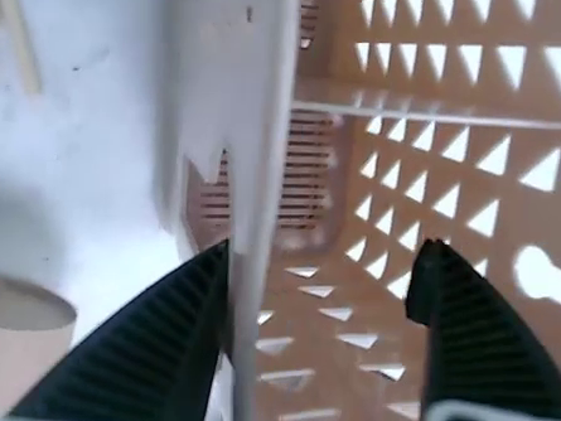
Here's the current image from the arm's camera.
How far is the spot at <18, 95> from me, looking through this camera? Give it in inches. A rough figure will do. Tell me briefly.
Roughly 8 inches.
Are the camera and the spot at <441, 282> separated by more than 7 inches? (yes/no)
no
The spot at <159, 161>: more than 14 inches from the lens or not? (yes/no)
no
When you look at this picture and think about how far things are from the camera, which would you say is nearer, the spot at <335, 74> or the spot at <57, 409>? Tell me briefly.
The closer one is the spot at <57, 409>.
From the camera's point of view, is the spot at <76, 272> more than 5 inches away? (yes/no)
yes
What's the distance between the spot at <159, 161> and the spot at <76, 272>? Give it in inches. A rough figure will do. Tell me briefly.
Best guess: 2 inches.
